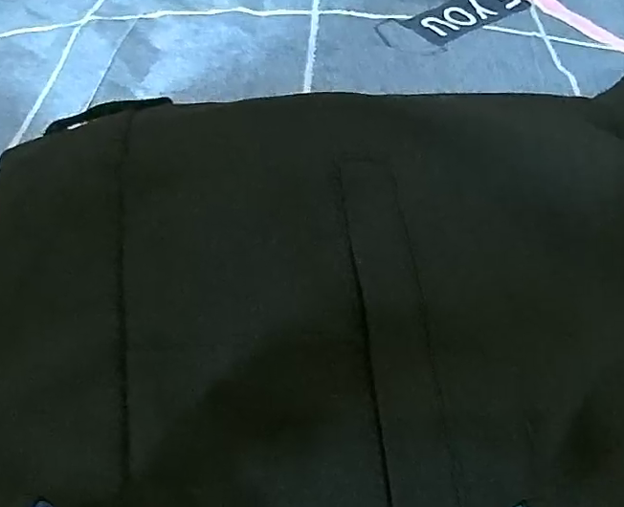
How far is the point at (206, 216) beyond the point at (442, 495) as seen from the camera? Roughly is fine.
35 mm.
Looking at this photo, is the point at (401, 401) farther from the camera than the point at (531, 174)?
No.
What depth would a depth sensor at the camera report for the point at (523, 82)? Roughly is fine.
264 mm.
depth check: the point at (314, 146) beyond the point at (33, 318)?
Yes.
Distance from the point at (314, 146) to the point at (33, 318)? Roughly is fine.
98 mm.
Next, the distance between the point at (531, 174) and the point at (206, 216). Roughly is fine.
107 mm.
